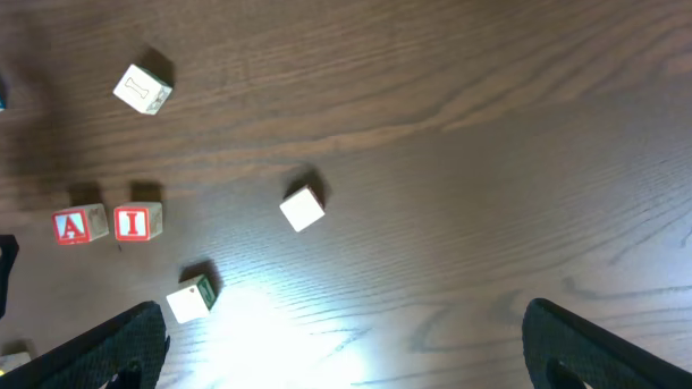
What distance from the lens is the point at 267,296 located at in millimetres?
374

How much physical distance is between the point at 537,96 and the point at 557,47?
1.98 inches

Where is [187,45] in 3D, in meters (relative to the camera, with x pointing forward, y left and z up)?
(0.335, 0.147, 0.137)

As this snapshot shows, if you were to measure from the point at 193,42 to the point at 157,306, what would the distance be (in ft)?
1.016

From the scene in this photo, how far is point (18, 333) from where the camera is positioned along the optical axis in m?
0.362

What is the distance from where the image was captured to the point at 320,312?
0.380m

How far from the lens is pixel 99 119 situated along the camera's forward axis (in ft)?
1.111

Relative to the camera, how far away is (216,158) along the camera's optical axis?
0.351 metres

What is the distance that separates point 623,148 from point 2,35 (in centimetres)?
60.1

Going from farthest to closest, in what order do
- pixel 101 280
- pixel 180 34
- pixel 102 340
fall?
pixel 101 280, pixel 180 34, pixel 102 340

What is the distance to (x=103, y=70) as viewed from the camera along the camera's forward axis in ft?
1.093

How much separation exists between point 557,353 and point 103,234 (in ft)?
1.259

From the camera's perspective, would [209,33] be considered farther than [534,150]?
No

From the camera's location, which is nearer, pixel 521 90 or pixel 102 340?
pixel 102 340

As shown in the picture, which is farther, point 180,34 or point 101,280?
point 101,280

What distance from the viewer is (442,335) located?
0.392 m

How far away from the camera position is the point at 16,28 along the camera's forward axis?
32.3 cm

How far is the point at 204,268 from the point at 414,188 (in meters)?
0.224

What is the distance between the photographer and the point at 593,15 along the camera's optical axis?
13.96 inches

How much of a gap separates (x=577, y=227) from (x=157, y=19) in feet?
1.507

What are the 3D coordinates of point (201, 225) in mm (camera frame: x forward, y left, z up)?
(359, 143, -30)

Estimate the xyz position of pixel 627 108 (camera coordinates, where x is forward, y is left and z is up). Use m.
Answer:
(0.369, -0.281, 0.086)

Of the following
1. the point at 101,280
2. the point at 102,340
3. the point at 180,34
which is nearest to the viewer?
the point at 102,340
